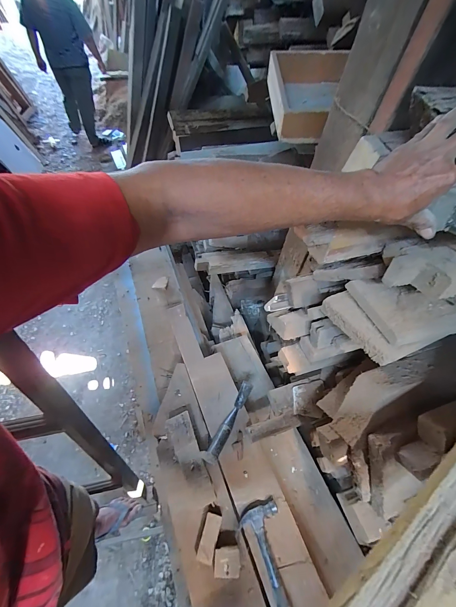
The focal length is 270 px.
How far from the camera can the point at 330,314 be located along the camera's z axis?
0.598 meters

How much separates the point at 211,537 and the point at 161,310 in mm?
690

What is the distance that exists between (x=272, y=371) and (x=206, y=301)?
80.0cm

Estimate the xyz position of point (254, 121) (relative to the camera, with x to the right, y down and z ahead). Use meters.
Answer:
(0.180, -1.246, 1.852)

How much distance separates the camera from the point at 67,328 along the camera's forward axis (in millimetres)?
2353

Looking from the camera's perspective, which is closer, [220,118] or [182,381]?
[182,381]

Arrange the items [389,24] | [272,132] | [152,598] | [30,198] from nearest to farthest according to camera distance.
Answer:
1. [30,198]
2. [389,24]
3. [272,132]
4. [152,598]

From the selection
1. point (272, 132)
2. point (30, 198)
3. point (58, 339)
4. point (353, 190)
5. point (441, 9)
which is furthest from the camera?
point (58, 339)

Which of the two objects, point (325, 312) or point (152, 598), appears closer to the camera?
point (325, 312)

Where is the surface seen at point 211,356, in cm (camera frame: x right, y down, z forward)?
(-5.3, 17.2, 87.6)

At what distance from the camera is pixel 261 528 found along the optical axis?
2.070 ft

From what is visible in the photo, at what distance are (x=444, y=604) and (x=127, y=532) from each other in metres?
1.528

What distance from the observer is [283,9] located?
182.3cm

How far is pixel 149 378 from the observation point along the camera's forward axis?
2.143m

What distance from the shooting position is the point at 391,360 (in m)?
0.511

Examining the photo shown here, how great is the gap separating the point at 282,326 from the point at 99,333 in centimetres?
207.3

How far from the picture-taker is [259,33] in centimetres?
197.1

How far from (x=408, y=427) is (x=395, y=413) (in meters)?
0.030

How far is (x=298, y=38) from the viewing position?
1.665 m

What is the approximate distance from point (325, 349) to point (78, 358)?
214.6 centimetres

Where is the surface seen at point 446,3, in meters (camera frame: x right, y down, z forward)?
(0.299, -0.410, 0.370)

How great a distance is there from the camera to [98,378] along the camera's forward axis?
6.964ft

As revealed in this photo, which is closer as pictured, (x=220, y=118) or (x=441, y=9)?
(x=441, y=9)
